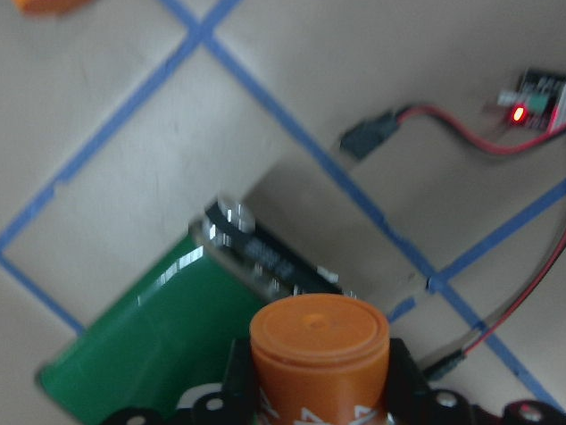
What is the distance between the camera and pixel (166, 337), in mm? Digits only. 203
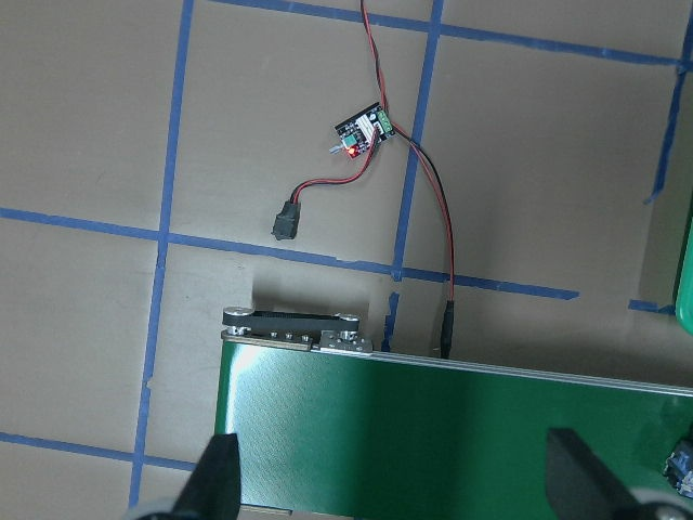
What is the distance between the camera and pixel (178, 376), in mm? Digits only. 523
